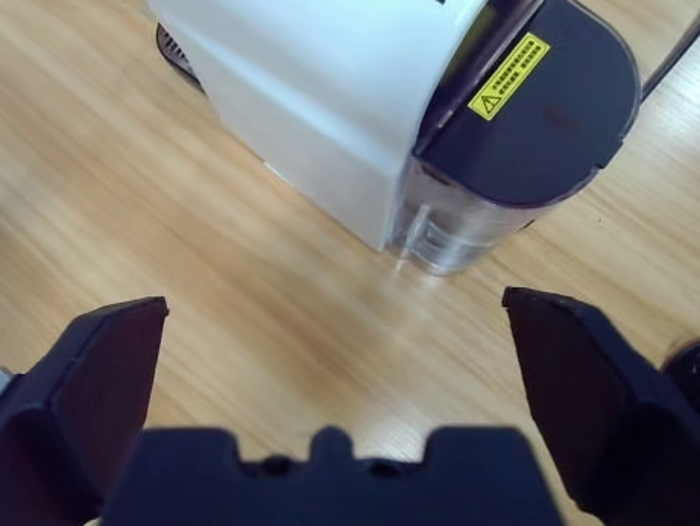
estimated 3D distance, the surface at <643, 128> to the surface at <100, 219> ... 458 mm.
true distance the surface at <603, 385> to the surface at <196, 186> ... 366 mm.
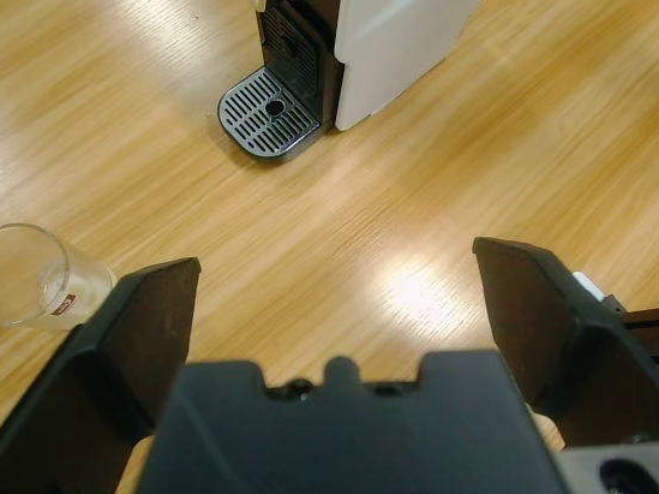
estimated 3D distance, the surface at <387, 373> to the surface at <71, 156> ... 369 mm.
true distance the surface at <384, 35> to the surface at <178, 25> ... 245 mm.
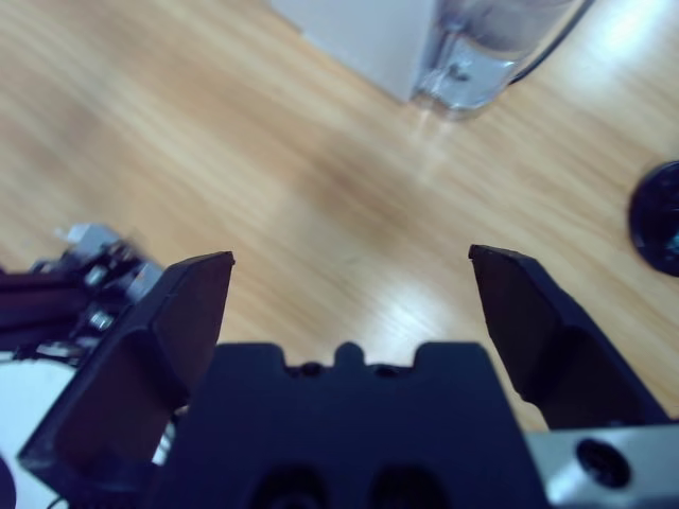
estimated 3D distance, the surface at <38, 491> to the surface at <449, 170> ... 565 mm.
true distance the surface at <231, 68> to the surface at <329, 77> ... 99 mm.
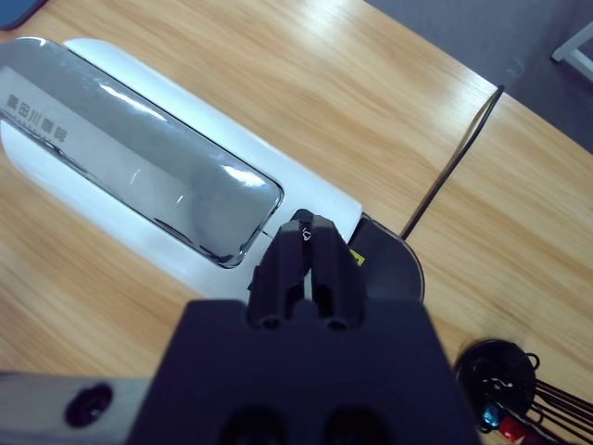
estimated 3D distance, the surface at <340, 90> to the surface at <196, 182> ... 313 mm.
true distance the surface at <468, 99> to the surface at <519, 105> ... 77 mm.
